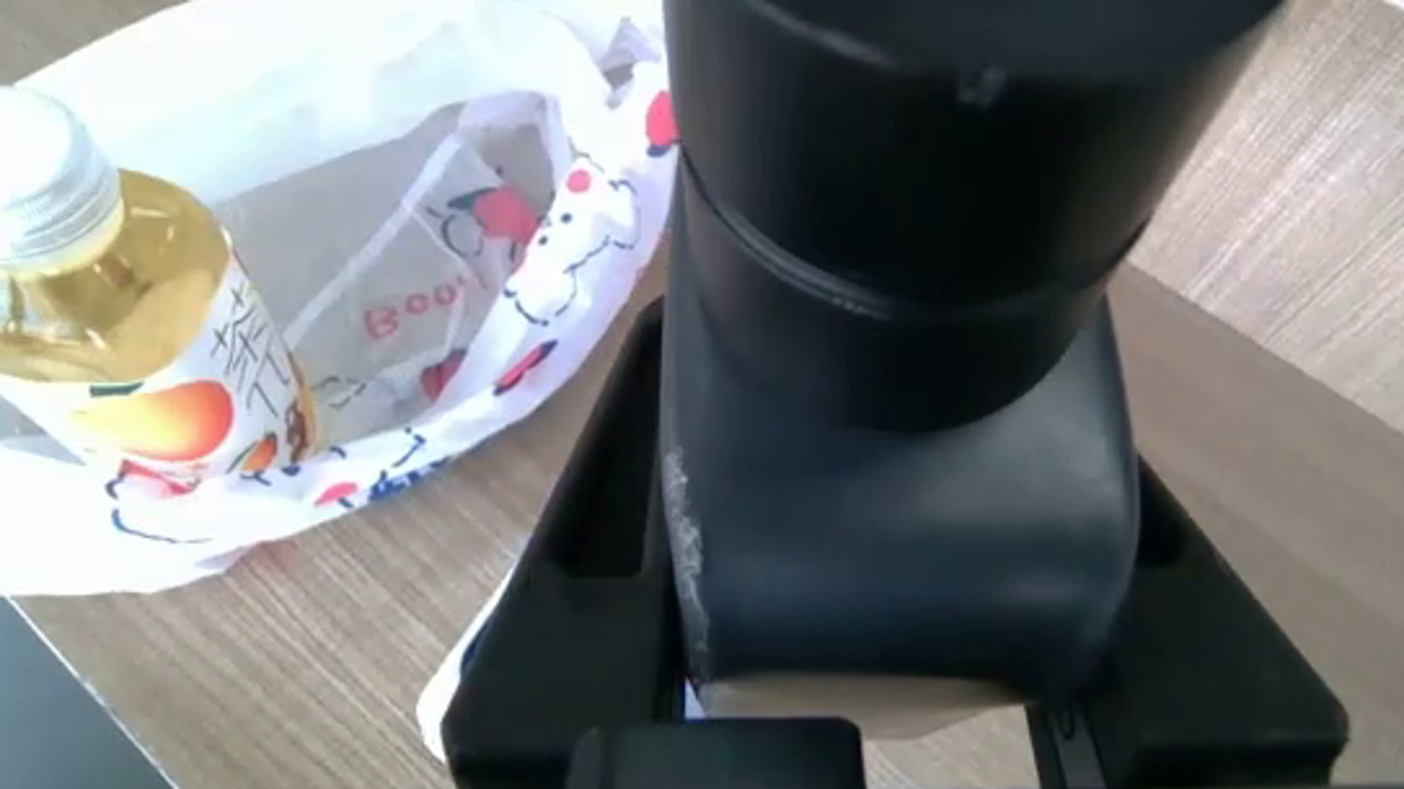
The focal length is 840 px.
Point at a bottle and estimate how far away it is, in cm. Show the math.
Position in the image: (96, 309)
Endpoints: (14, 405), (186, 191)
Span in pixels = √((186 - 14)² + (405 - 191)²) = 275 px
Physical span ≈ 7.4 cm
Distance from the camera = focal length · physical span / span in pixels = 840 · 7.4 / 275 = 22.6 cm
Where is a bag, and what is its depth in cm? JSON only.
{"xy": [402, 99], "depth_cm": 39.1}
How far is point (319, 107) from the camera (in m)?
0.366
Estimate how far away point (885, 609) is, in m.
0.070
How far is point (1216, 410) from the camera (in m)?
0.436
